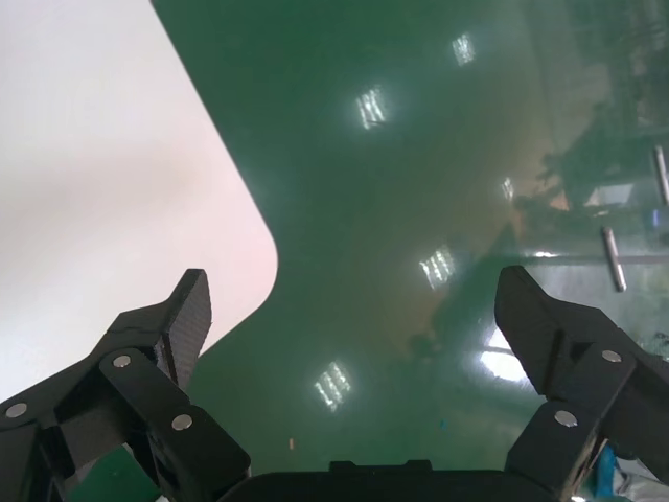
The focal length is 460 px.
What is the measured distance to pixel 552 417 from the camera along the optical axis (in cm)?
7.9

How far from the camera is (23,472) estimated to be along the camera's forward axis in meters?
0.07

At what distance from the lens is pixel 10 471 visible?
7.1cm

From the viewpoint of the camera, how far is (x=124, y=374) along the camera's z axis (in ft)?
0.30

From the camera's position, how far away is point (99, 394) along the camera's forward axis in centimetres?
9.6

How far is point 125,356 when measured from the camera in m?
0.10

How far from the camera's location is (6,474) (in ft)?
0.23

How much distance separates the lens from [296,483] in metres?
0.07
